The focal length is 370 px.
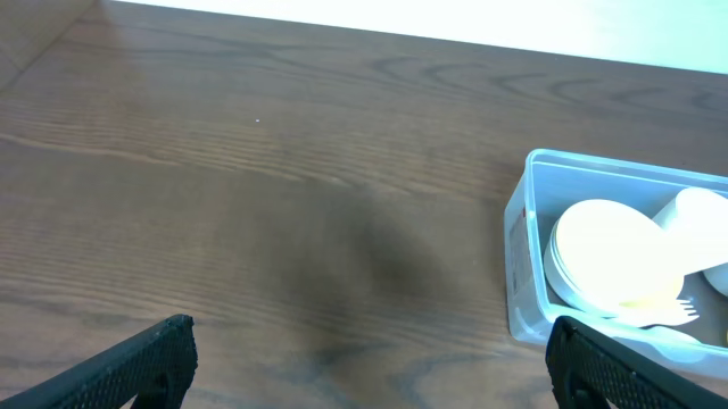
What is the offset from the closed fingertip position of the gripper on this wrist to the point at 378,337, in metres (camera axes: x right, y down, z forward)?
(0.013, 0.096, 0.266)

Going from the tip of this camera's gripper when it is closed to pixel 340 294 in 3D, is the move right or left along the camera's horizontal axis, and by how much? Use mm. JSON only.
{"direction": "left", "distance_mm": 26}

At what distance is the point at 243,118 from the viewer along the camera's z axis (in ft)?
1.686

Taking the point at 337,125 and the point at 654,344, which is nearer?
the point at 654,344

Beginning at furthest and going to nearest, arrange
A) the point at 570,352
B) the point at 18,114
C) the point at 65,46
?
the point at 65,46, the point at 18,114, the point at 570,352

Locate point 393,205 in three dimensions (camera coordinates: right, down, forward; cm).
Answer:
(3.2, 0.0, 44.9)

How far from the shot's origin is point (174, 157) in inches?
18.46

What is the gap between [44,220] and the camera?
40.7 centimetres

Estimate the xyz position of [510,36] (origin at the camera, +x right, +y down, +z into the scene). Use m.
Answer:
(0.246, -0.289, 0.628)

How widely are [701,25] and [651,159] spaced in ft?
0.850

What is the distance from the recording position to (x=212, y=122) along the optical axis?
0.508 metres

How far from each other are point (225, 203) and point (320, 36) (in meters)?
0.359

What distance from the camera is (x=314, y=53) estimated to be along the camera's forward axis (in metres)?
0.605

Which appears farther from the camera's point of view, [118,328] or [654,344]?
[118,328]

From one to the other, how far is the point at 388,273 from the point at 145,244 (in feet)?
0.874

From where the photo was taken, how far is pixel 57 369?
0.327m

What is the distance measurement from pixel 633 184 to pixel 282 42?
543 mm

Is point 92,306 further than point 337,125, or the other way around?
point 337,125

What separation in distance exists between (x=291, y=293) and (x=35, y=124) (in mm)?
429

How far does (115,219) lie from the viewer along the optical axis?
0.414 metres

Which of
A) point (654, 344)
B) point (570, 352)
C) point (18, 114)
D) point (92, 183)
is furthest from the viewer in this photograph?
point (18, 114)

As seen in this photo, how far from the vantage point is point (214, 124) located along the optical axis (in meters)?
0.505

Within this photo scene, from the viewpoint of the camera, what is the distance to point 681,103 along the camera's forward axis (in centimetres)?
59.0

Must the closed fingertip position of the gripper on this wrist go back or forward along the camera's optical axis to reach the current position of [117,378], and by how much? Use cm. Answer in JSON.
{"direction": "back", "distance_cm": 2.7}

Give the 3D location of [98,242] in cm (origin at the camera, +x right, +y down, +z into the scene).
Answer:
(-29.1, 4.1, 39.7)

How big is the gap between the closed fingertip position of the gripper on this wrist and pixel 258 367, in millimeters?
288

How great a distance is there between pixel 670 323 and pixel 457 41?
1.687 ft
